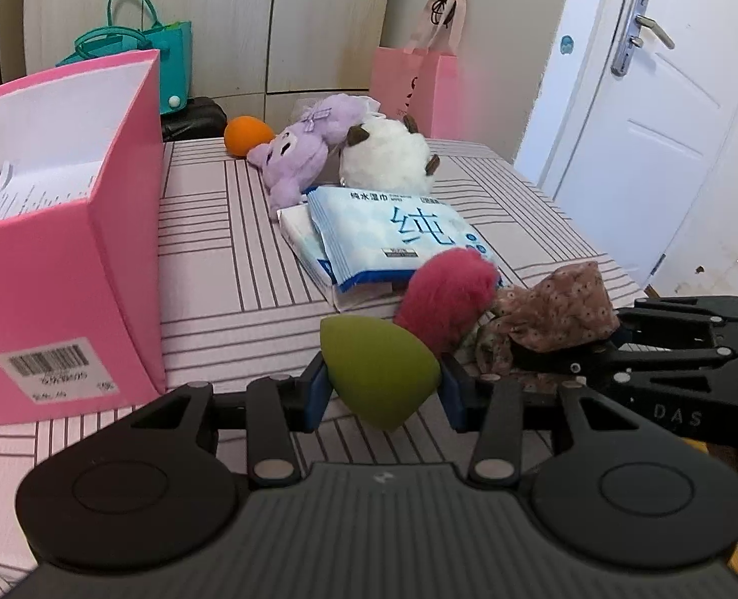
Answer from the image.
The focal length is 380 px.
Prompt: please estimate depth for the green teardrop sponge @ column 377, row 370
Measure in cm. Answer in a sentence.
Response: Relative to the camera, the green teardrop sponge @ column 377, row 370 sits at a depth of 13.3 centimeters.

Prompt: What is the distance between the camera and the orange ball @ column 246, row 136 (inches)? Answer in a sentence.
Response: The distance between the lens and the orange ball @ column 246, row 136 is 12.4 inches.

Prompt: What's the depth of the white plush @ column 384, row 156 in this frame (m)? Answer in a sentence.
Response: The white plush @ column 384, row 156 has a depth from the camera of 0.259 meters.

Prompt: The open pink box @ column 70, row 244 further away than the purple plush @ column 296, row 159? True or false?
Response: false

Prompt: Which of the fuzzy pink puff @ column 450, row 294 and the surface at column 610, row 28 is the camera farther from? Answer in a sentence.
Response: Comparing how far the fuzzy pink puff @ column 450, row 294 and the surface at column 610, row 28 are from the camera, the farther is the surface at column 610, row 28.

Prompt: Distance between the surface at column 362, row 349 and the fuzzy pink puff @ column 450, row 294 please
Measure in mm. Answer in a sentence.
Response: The actual distance between the surface at column 362, row 349 and the fuzzy pink puff @ column 450, row 294 is close to 45 millimeters.

